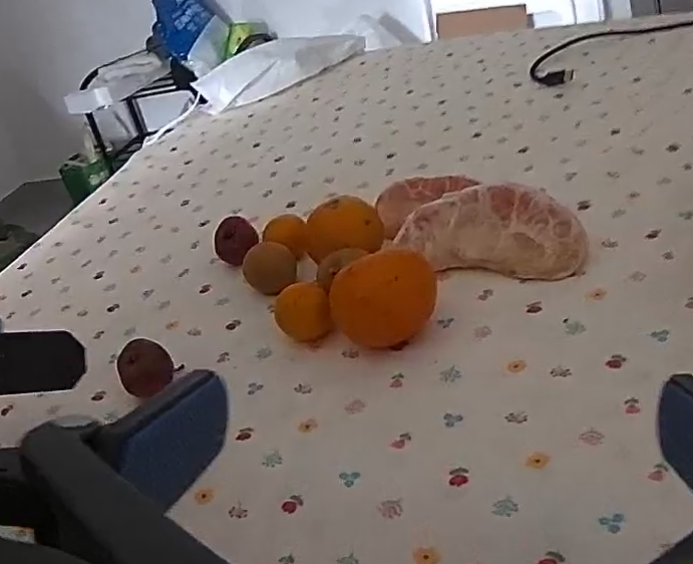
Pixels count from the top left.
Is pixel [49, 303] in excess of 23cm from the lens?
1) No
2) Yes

2)

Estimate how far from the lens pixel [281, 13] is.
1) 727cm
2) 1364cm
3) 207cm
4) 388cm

3)

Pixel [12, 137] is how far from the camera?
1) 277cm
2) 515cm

1)

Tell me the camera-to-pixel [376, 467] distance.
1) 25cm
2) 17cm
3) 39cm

1)

